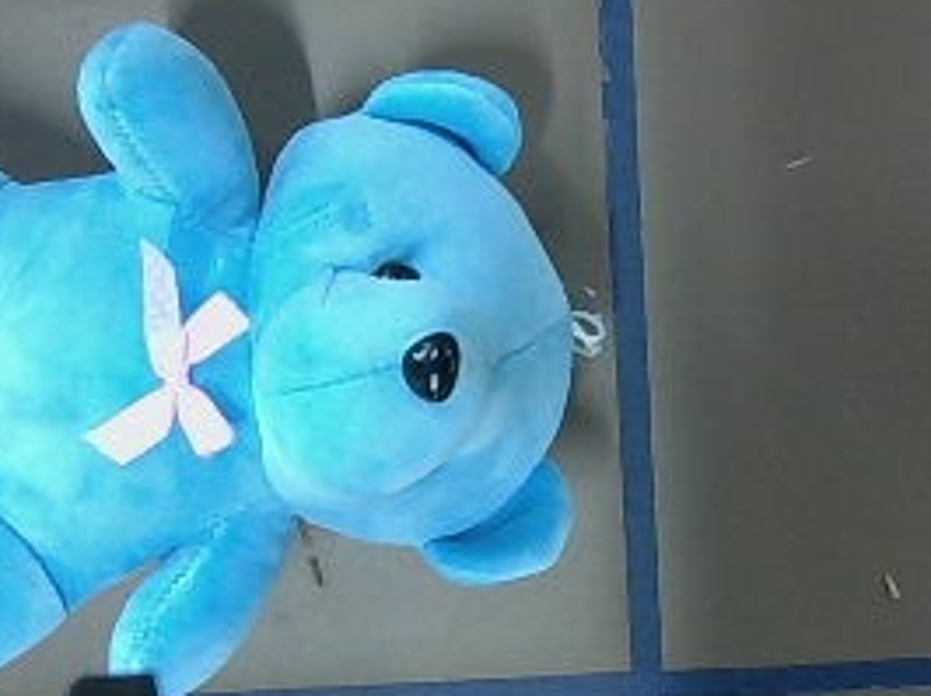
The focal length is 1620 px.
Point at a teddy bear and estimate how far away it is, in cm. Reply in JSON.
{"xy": [183, 365], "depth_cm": 41.4}
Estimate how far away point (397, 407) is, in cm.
38.8
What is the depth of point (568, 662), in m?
0.492
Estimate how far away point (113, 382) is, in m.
0.417
